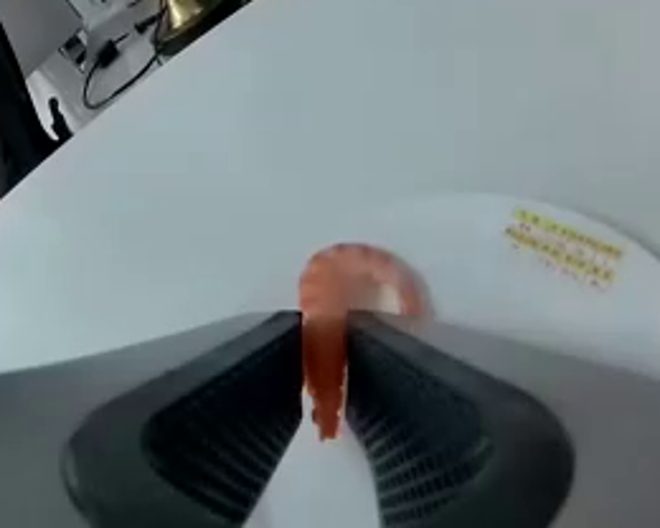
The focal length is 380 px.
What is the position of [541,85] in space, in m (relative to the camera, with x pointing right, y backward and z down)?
(0.095, -0.143, -0.072)

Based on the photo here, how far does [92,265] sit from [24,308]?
7.1 centimetres

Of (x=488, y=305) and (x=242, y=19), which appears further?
(x=242, y=19)

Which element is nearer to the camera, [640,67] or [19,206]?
[640,67]

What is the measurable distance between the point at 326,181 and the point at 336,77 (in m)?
0.08

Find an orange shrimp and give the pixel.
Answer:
(333, 310)

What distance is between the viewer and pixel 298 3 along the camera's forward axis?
0.910ft

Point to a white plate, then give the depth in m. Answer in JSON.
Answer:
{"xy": [615, 290], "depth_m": 0.091}

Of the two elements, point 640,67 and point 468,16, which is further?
point 468,16

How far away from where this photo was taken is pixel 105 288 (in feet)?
0.66

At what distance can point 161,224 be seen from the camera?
0.683 feet

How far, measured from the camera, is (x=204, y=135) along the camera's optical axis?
23.4 cm

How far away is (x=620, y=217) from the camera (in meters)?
0.11

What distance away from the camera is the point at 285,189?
18.1 centimetres

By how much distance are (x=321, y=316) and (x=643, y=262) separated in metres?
0.09

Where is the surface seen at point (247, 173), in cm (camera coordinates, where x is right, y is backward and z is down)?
(-4.4, -19.8, -4.6)

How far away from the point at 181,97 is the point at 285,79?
10.7 cm

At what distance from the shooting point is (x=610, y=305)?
0.09m

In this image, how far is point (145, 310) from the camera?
0.18 m
